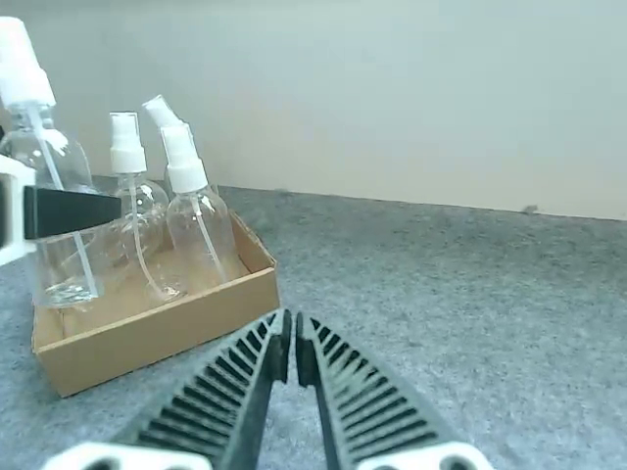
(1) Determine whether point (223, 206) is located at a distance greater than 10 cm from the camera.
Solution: Yes
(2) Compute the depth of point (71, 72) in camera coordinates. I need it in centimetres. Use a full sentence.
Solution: In this image, the depth of point (71, 72) is roughly 55.6 cm.
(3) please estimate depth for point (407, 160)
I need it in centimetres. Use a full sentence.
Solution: The camera sees point (407, 160) at a depth of 45.3 cm.
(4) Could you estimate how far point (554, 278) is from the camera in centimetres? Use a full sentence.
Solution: From the look of it, point (554, 278) is 34.2 cm from the camera.
